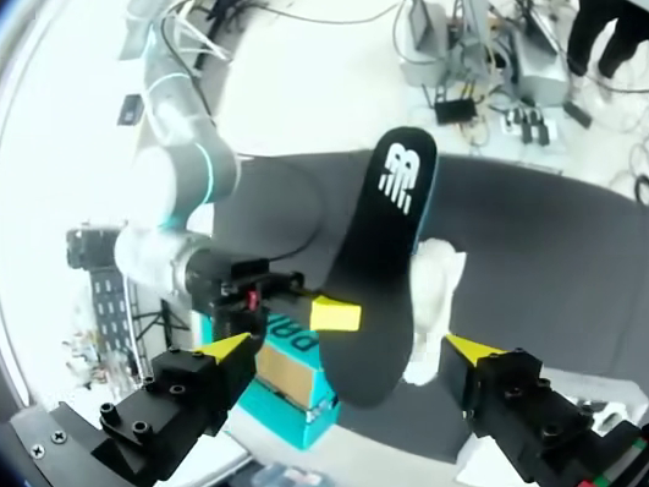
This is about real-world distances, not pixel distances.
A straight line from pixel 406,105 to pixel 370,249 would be 46.9 inches long.
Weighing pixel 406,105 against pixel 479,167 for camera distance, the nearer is pixel 479,167.
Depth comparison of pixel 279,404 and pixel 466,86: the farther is pixel 466,86.
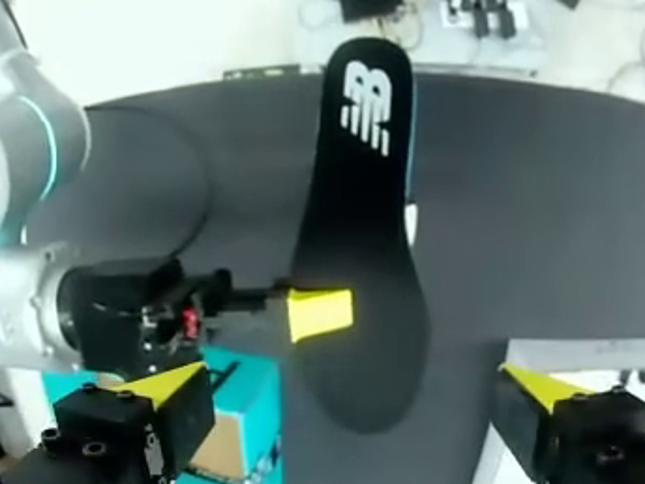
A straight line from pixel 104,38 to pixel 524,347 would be 73.5 inches long.
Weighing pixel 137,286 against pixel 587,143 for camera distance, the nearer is pixel 137,286.
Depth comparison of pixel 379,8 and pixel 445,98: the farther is pixel 379,8.
